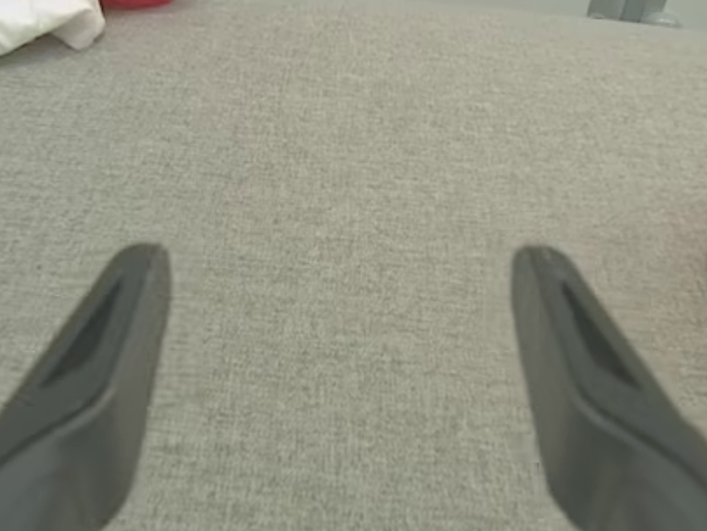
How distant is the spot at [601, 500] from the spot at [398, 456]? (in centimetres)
Around 12.1 cm, point to point.

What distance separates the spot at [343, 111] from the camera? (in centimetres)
The camera is 31.6 cm from the spot at [343, 111].

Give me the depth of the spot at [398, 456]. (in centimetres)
The depth is 20.3 cm.

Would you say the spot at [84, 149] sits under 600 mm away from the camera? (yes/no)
Yes

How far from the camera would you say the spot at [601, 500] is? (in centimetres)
It's about 8.5 cm away.

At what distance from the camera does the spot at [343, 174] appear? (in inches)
The spot at [343, 174] sits about 11.1 in away.

